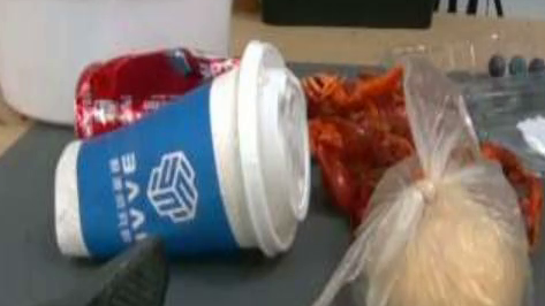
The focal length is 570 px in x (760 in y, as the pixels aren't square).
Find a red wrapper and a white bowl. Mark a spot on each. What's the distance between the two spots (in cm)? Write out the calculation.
Red wrapper: pixel (126, 88), depth ≈ 36.1 cm
White bowl: pixel (68, 1), depth ≈ 38.6 cm
Offset across the image ≈ 6.9 cm
Depth offset = 38.6 − 36.1 = 2.5 cm
Distance = √(offset across the image² + depth offset²) = √(6.9² + 2.5²) = 7.3 cm
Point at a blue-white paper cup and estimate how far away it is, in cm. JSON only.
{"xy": [210, 176], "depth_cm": 27.9}
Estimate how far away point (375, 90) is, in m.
0.443
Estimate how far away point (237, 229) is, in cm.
28.8
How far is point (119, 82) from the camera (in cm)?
35.9
